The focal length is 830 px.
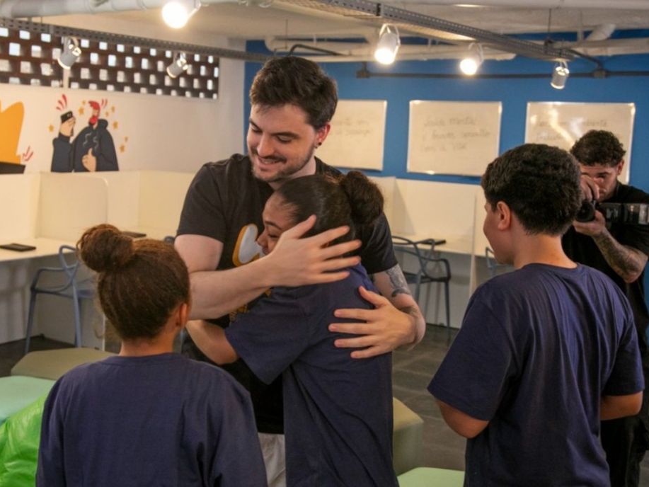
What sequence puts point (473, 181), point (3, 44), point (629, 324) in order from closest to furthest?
point (629, 324), point (3, 44), point (473, 181)

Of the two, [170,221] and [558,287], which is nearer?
[558,287]

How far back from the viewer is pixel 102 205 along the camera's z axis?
591 cm

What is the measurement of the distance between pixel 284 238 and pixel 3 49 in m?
5.34

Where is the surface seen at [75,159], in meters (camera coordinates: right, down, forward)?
(-2.03, -0.68, 6.76)

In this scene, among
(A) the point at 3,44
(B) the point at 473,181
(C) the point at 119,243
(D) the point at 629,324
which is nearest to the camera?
(C) the point at 119,243

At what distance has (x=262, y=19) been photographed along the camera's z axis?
22.1ft

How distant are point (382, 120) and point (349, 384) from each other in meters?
6.48

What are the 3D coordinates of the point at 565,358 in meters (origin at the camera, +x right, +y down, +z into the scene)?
(0.45, 0.21, 1.55)

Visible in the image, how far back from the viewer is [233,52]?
7.01 meters

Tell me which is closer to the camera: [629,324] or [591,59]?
[629,324]

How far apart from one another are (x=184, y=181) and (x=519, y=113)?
2906 mm

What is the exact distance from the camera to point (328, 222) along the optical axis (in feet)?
5.24

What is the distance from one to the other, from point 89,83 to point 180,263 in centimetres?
580

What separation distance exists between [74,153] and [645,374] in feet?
17.1

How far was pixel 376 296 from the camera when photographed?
5.31 ft

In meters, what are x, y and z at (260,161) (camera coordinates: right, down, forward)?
(-0.13, -0.17, 1.74)

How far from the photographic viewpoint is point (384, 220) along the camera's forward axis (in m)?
1.89

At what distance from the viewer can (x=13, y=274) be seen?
6095 millimetres

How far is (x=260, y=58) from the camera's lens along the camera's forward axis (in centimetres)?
729

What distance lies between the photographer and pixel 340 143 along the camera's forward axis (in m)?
8.12

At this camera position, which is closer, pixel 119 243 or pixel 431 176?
pixel 119 243

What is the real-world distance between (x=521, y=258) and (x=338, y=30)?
19.0 feet
